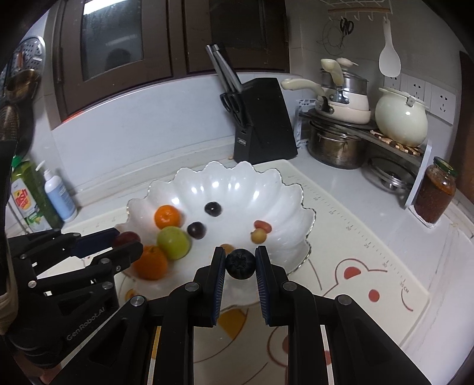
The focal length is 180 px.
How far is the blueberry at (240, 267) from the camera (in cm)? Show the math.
True size ≈ 2.1 cm
Edge pixels: (240, 248), (240, 280)
Size in pixels = 280 − 248 = 32 px
Distance = focal length × true size ÷ size in pixels = 180 × 2.1 ÷ 32 = 11.8 cm
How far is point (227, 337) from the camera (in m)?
0.173
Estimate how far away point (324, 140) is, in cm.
44.9
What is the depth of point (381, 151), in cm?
43.1
